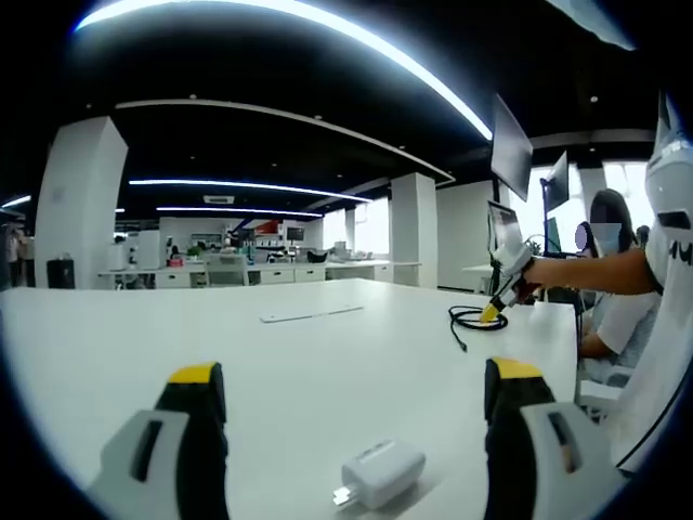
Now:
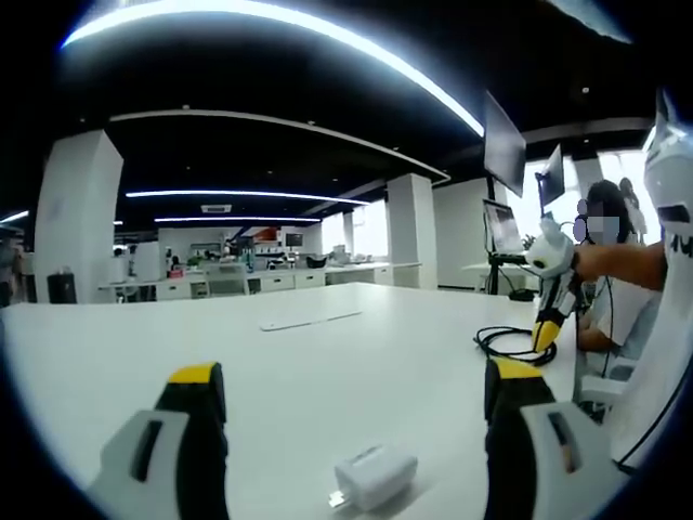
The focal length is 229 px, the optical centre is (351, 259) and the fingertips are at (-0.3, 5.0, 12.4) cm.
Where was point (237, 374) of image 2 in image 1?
[238, 370]
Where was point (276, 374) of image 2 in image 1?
[277, 367]
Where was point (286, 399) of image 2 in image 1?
[287, 393]
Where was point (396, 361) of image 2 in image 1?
[398, 357]
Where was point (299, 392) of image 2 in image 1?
[300, 386]
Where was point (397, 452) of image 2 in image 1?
[405, 448]
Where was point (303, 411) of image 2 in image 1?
[305, 406]
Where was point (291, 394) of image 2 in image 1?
[292, 388]
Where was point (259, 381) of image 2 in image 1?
[259, 375]
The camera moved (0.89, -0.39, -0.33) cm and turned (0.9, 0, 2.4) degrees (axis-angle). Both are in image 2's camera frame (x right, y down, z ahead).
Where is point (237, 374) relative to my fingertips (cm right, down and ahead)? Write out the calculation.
In image 1: (238, 370)
Lens distortion: too large to triangulate
Depth by eye ≈ 28.5 cm
Right of the camera ≈ -17.4 cm
Down from the camera ≈ 17.5 cm
Offset = (right, down, depth) − fingertips = (-17.4, 17.5, 28.5) − (-0.3, 5.0, 12.4) = (-17.1, 12.5, 16.1) cm
Between the fingers? no
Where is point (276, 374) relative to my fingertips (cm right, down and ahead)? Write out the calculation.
In image 1: (277, 367)
Lens distortion: too large to triangulate
Depth by eye ≈ 29.9 cm
Right of the camera ≈ -11.3 cm
Down from the camera ≈ 17.2 cm
Offset = (right, down, depth) − fingertips = (-11.3, 17.2, 29.9) − (-0.3, 5.0, 12.4) = (-11.0, 12.2, 17.5) cm
Between the fingers? no
